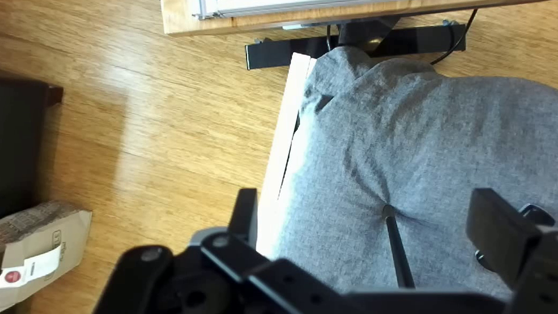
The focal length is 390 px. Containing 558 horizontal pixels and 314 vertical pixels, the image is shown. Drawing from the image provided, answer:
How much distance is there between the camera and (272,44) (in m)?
1.120

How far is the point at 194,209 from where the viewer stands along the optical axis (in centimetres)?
134.1

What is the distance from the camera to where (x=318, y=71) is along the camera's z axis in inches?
34.05

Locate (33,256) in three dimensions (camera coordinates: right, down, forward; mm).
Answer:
(-738, 298, 1197)

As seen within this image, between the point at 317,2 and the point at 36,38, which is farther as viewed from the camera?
the point at 36,38

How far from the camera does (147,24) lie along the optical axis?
1.283 meters

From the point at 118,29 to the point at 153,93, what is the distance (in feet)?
0.765

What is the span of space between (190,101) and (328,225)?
69.8cm

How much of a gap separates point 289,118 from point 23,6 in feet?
3.443

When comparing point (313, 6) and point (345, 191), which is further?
point (345, 191)

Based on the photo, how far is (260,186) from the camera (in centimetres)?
129.6

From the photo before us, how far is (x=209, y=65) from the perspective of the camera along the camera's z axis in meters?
1.269

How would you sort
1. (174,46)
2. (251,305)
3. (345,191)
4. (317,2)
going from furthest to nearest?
(174,46) > (345,191) > (317,2) > (251,305)

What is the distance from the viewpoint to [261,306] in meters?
0.091

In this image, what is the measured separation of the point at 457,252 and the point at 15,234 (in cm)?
118.4

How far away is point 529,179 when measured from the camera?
73.0cm

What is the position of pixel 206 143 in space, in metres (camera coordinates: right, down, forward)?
(-0.238, -0.045, 1.304)

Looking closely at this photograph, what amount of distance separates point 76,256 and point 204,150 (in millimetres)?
604

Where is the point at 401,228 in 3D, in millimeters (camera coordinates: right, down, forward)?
(254, 147, 800)

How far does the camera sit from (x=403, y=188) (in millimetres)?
789

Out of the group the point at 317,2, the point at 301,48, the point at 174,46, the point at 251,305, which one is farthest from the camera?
the point at 174,46

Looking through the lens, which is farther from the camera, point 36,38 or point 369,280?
point 36,38

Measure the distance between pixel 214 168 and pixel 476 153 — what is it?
819 millimetres
